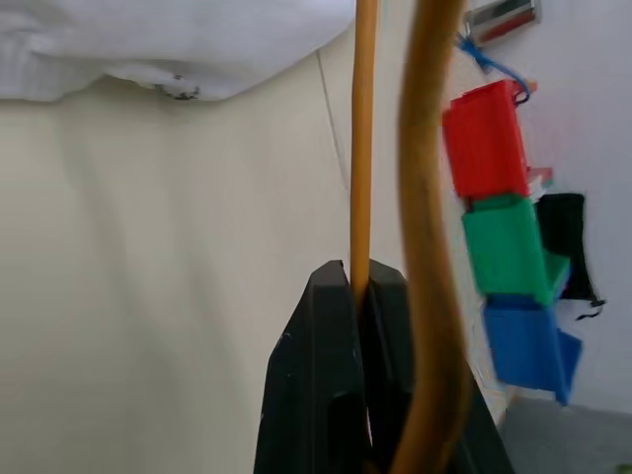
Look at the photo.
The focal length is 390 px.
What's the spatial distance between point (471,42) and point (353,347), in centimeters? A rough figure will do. Between point (471,42) and point (353,347), the distance is 60 cm.
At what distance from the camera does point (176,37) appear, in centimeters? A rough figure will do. Point (176,37) is at a depth of 17 cm.
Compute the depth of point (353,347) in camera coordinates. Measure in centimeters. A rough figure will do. In camera coordinates, point (353,347) has a depth of 6 cm.
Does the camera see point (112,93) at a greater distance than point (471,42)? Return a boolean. False
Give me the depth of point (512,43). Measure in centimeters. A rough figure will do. The depth of point (512,43) is 56 cm.
